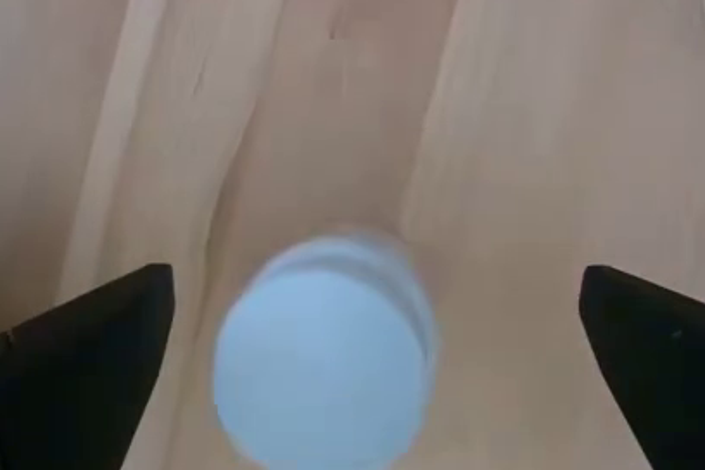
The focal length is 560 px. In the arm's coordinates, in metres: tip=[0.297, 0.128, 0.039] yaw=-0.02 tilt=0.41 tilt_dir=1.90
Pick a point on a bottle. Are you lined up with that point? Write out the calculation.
Bottle: at (323, 377)
Where the gripper would land: (381, 293)
Offset right in the picture ≈ -0.008 m
Offset up in the picture ≈ -0.009 m
Picture right, in the arm's axes = (cos(yaw), sin(yaw)) = (cos(-0.02), sin(-0.02)) = (1.000, -0.020)
Picture up, in the arm's axes = (-sin(yaw), cos(yaw)) = (0.020, 1.000)
Move = offset right × picture right + offset up × picture up = -0.008 × (1.000, -0.020) + (-0.009) × (0.020, 1.000) = (-0.008, -0.009) m
Target = tip + move = (0.297, 0.128) + (-0.008, -0.009) = (0.289, 0.119) m
Length of the move = √((-0.008)² + (-0.009)²) = 0.012 m
Lined up (within 0.02 m)? 0.012 < 0.02, so yes
